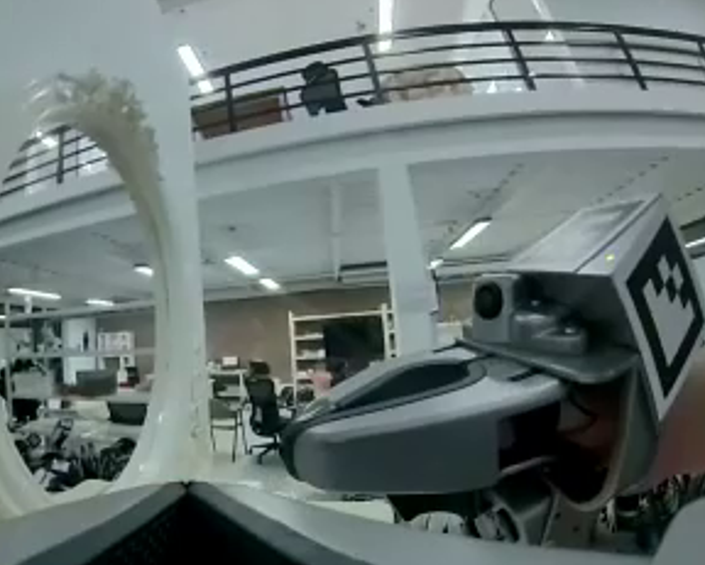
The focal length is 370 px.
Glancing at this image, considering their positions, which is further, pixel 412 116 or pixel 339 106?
pixel 339 106

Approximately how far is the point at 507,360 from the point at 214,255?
16.155 feet

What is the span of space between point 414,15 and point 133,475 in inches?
226.23

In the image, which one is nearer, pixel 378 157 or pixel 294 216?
pixel 378 157

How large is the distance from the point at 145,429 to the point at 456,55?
4.200 metres

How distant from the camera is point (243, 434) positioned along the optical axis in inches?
168.67

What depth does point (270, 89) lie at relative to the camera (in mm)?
3395

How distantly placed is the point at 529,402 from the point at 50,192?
4.091 meters

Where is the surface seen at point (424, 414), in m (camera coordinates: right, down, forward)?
(0.027, 0.045, 0.134)

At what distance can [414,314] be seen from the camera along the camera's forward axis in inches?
111.30

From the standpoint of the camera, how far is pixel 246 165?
117.99 inches

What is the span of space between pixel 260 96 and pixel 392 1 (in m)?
2.512

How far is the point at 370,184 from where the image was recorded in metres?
3.480

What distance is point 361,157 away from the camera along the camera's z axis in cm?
303.8

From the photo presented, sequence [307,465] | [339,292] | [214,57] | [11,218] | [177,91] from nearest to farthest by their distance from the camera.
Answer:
[307,465], [177,91], [11,218], [214,57], [339,292]

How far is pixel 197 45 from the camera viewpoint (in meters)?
4.225

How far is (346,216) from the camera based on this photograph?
426.4 centimetres

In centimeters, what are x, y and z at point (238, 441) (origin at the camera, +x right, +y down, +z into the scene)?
(-128.9, 199.0, 422.6)

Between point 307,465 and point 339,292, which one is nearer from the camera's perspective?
point 307,465

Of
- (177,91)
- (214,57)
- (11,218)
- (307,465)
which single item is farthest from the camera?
(214,57)

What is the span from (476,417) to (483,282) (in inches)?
3.32

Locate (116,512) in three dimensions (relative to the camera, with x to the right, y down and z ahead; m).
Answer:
(-0.053, 0.058, 0.068)

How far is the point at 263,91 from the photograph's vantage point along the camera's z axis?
130.10 inches
